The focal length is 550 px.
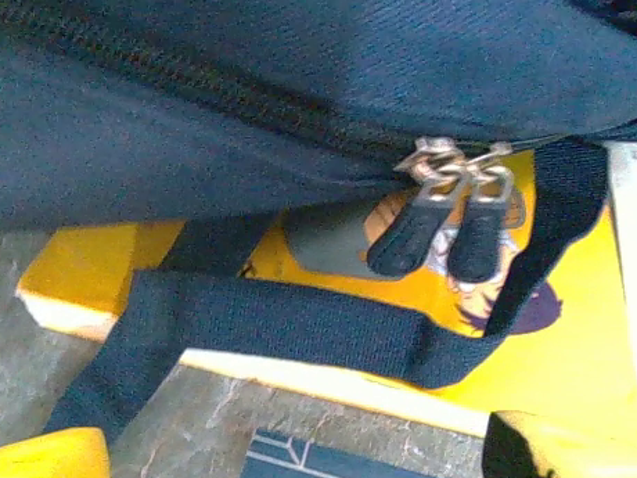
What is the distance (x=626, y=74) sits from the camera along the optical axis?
133mm

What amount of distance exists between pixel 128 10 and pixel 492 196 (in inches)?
3.47

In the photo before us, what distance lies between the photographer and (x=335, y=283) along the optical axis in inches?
7.88

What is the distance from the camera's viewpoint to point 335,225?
8.52 inches

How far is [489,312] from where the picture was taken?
0.195m

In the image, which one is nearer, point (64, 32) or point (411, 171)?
point (64, 32)

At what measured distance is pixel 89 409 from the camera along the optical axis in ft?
0.558

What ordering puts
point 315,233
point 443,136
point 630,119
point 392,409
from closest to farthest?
point 443,136, point 630,119, point 392,409, point 315,233

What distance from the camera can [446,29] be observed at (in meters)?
0.098

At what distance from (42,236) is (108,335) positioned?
0.075m

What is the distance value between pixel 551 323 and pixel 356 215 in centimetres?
8.1

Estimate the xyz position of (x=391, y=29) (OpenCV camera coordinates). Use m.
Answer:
(0.012, -0.036, 0.094)

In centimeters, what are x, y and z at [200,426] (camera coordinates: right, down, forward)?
(-4.0, 6.2, 18.0)

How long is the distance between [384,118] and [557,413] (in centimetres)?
11.9

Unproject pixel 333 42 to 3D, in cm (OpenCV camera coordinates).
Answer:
(0.2, -3.3, 9.3)

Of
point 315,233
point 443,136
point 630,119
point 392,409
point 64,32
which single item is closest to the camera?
point 64,32

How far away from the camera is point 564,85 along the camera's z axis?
122 millimetres

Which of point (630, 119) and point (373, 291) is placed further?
point (373, 291)

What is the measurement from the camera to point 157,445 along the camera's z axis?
175 mm

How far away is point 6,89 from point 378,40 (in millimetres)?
63

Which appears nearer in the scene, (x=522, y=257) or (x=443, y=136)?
(x=443, y=136)

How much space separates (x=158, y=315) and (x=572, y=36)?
0.127 meters

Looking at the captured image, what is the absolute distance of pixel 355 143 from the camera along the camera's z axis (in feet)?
0.367
